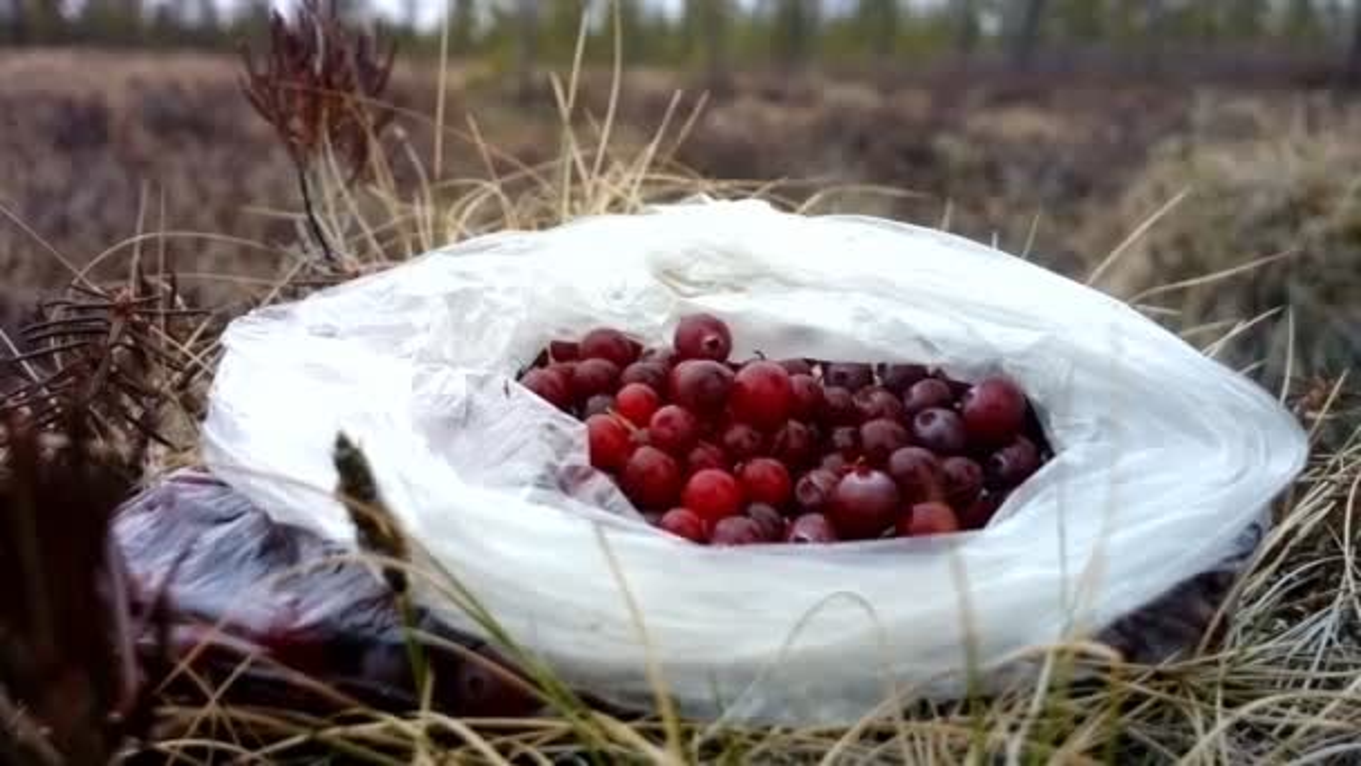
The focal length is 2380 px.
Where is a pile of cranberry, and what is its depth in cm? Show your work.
Position in the image: (789, 440)
Edge pixels: (520, 381), (1030, 471)
Apparent span = √((1030 − 520)² + (471 − 381)²) = 518 px
Physical span ≈ 11.7 cm
Depth = focal length × physical span ÷ apparent span = 2380 × 11.7 ÷ 518 = 53.8 cm
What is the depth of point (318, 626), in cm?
47.7
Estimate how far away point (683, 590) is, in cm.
47.3
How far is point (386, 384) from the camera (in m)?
0.538
